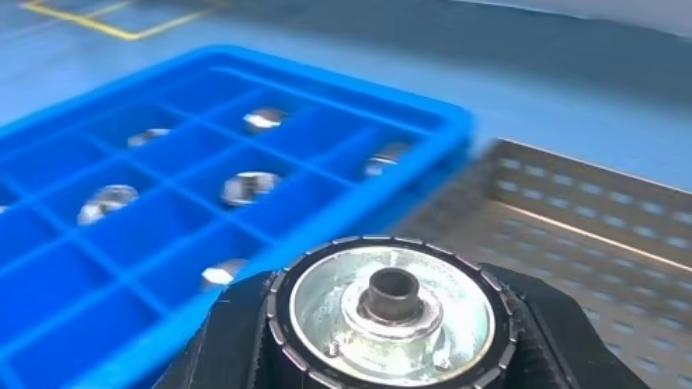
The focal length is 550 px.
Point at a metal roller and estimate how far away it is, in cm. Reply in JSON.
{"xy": [392, 334], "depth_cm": 7.2}
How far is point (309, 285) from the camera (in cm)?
8.2
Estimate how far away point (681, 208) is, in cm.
27.1
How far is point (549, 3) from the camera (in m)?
0.588
